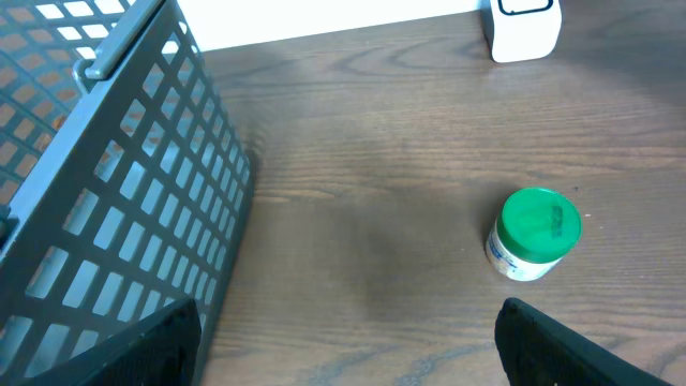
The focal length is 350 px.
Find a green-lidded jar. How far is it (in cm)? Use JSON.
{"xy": [534, 235], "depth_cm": 29.7}
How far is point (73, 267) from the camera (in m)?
0.195
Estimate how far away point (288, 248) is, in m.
0.425
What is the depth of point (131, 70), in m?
0.219
